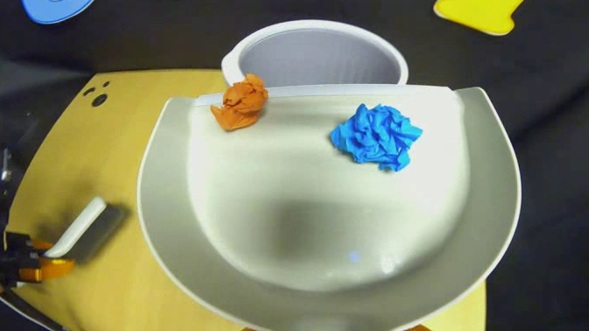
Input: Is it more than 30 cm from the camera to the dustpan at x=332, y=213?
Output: No
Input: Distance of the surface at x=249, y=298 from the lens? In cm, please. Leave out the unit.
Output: 12.4
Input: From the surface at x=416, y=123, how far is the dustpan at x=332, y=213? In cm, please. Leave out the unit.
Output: 8.4
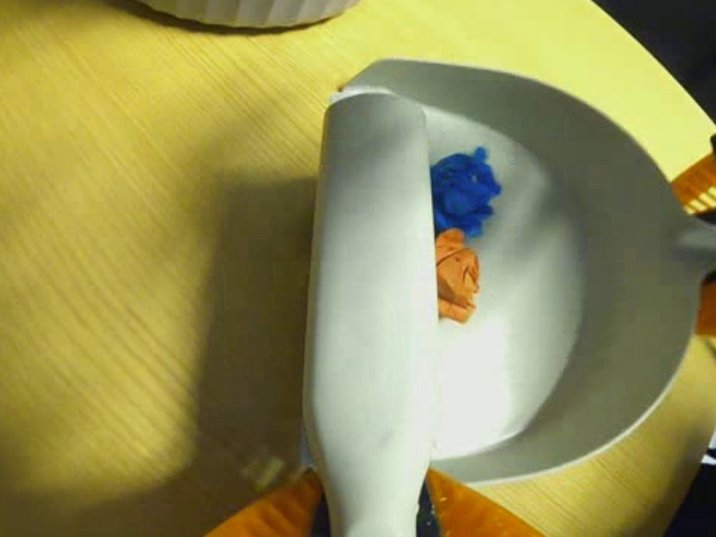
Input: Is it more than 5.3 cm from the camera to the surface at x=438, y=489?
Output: Yes
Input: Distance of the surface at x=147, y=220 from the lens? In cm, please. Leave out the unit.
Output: 17.3
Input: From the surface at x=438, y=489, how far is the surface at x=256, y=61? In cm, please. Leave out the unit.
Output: 21.6
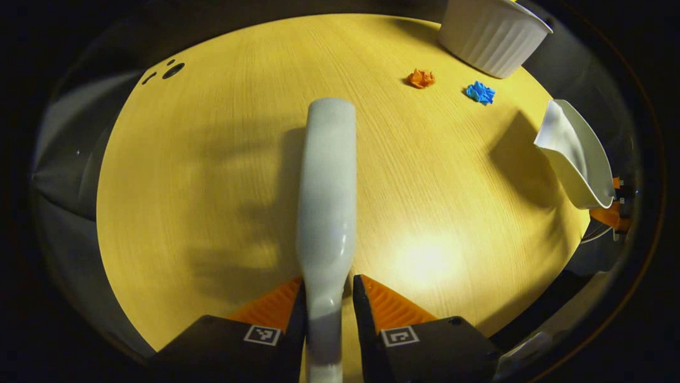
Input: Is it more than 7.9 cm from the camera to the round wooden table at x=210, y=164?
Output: Yes
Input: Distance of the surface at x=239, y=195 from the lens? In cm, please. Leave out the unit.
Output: 15.7
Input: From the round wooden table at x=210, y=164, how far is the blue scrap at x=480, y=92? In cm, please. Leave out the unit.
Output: 36.6
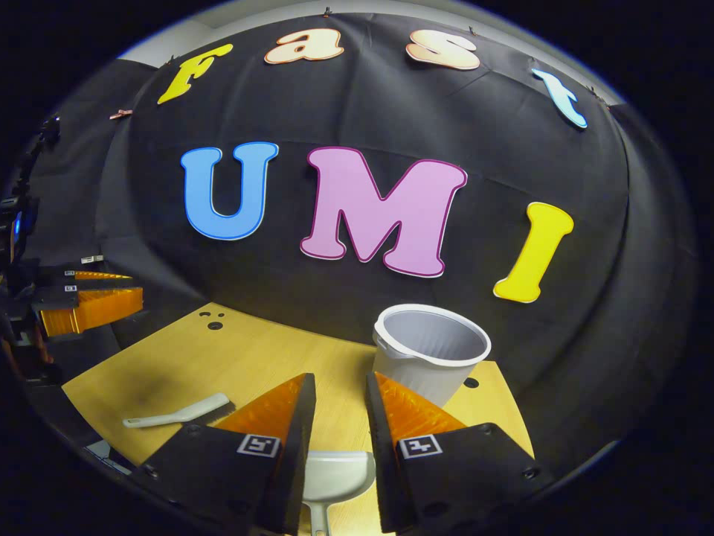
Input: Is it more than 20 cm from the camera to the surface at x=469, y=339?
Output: Yes
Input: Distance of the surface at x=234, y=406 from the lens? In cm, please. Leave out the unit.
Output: 37.0
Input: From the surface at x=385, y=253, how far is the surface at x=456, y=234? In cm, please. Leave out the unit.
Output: 17.7
